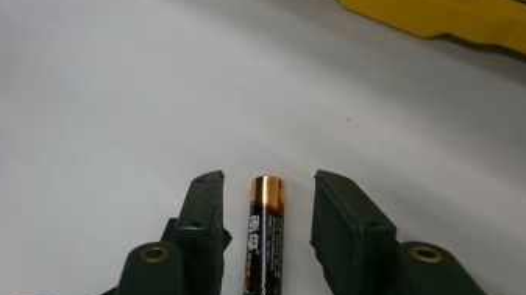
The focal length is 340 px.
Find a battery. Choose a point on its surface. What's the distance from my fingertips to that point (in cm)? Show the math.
Where the fingertips would meet: at (266, 197), depth ≈ 11.2 cm
Battery: at (266, 238), depth ≈ 12.9 cm
Ahead = object depth - fingertip depth = 12.9 - 11.2 = 1.7 cm
Right of the fingertips ≈ 0.1 cm
Down from the fingertips ≈ 1.6 cm
Distance = √(ahead² + right² + down²) = √(1.7² + 0.1² + 1.6²) = 2.3 cm
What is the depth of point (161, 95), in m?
0.18
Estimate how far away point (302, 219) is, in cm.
14.0
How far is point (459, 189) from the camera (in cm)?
14.0
